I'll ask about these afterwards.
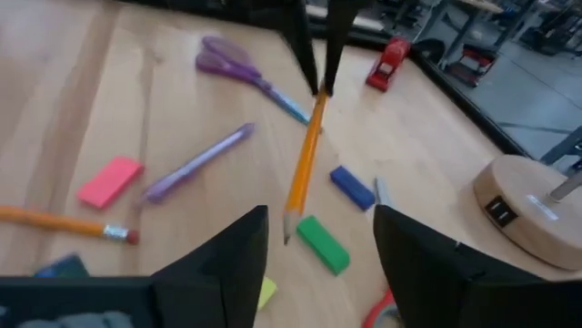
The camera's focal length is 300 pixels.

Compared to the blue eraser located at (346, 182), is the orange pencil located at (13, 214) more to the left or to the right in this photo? left
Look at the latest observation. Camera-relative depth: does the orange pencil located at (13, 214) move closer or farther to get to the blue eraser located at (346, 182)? farther
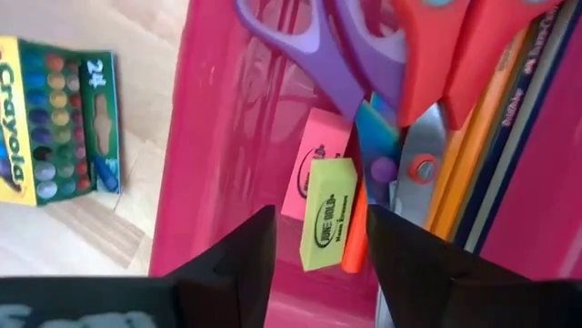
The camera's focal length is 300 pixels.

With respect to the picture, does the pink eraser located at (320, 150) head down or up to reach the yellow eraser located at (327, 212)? down
